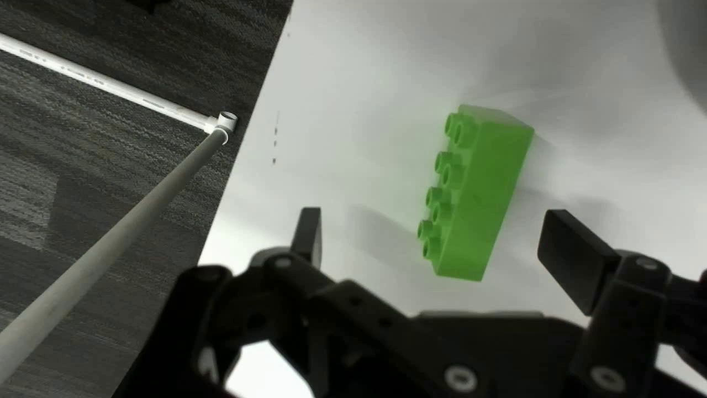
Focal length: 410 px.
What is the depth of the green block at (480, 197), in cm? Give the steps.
Real span ~ 3.0 cm
Endpoints: (435, 181), (508, 207)
Span in the image = sqrt((508 - 435)**2 + (207 - 181)**2) = 77 px
Distance from the camera = focal length * real span / span in the image = 410 * 3.0 / 77 = 16.0 cm
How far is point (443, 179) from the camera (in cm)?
16.0
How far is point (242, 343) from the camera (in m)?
0.115
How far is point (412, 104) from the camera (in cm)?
17.2
